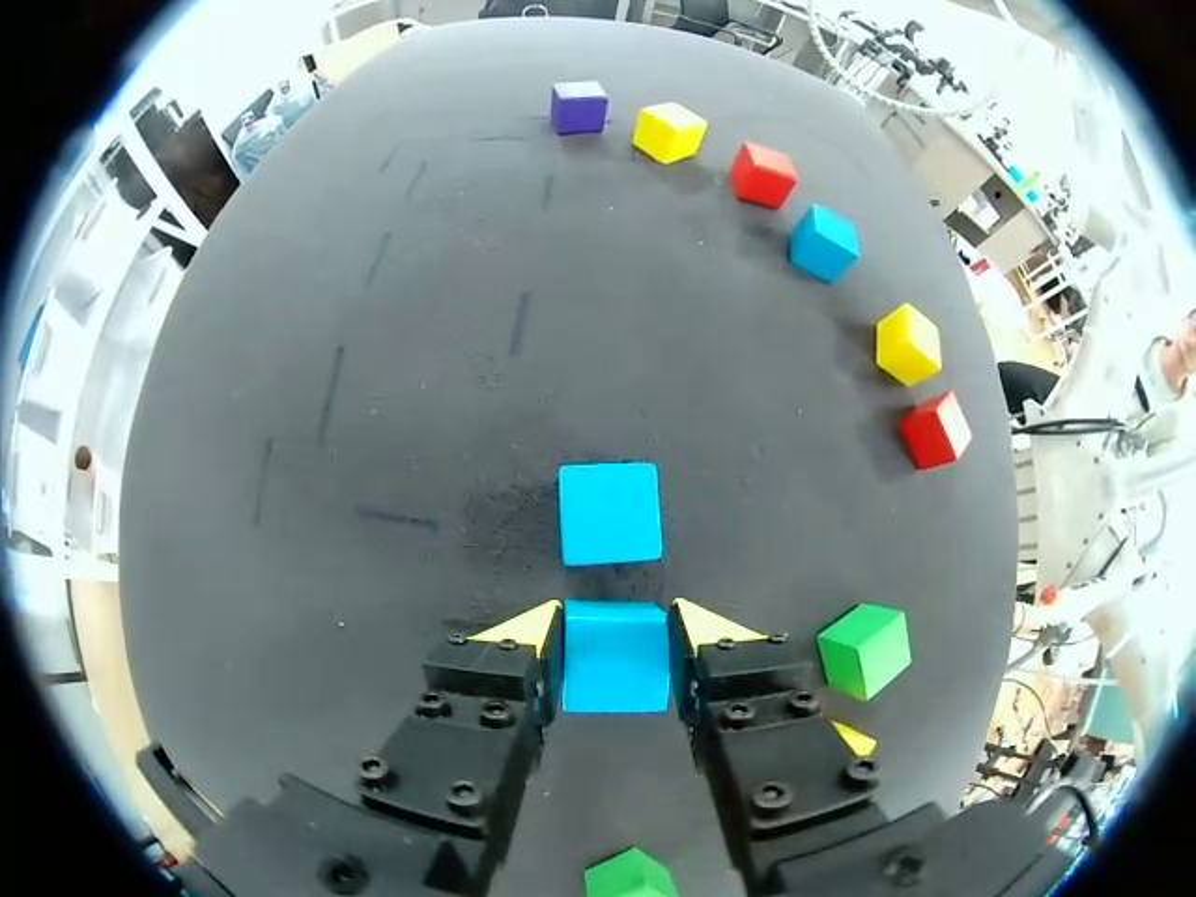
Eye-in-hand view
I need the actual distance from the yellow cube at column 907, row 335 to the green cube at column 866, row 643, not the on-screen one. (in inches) My estimate is 6.0 inches.
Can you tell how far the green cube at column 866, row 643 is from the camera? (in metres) Close to 0.120 metres.
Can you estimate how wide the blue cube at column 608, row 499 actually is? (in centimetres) Close to 3.0 centimetres.
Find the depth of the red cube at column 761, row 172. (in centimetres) 17.2 centimetres.
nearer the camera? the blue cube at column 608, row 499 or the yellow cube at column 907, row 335 Should be the blue cube.
